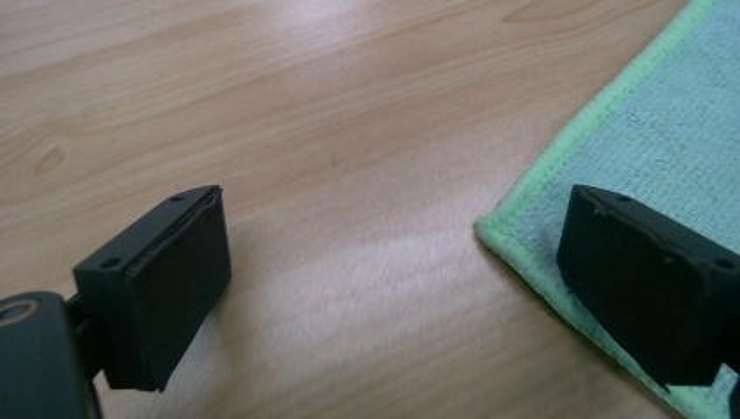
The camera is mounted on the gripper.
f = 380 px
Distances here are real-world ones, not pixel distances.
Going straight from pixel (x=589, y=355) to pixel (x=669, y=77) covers ten centimetres.
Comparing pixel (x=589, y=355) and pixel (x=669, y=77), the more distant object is pixel (x=669, y=77).
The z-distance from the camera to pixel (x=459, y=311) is ten centimetres.
